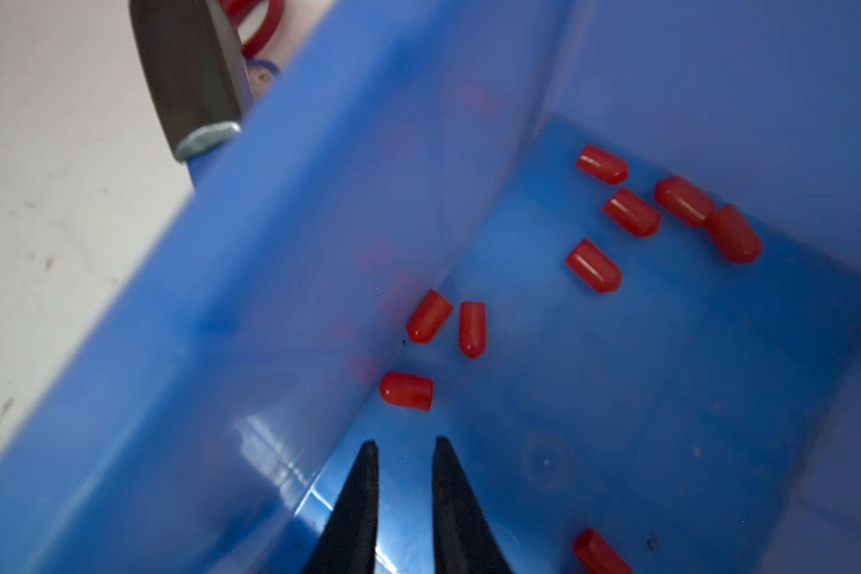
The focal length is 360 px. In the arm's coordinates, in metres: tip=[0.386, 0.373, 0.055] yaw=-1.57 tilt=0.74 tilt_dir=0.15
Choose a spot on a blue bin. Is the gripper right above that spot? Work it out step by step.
Blue bin: at (702, 413)
Going straight down, the gripper lands at: (426, 429)
Gap right in the image ≈ 0.096 m
Gap up in the image ≈ 0.007 m
Image right, in the arm's axes = (cos(yaw), sin(yaw)) = (cos(-1.57), sin(-1.57)) = (0.001, -1.000)
Image up, in the arm's axes = (-sin(yaw), cos(yaw)) = (1.000, 0.001)
Move = gap right × image right + gap up × image up = 0.096 × (0.001, -1.000) + 0.007 × (1.000, 0.001) = (0.007, -0.096) m
Goal = tip + move = (0.386, 0.373) + (0.007, -0.096) = (0.393, 0.277) m
Length of the move = √(0.007² + (-0.096)²) = 0.096 m
Lined up (within 0.02 m)? 0.096 ≥ 0.02, so no
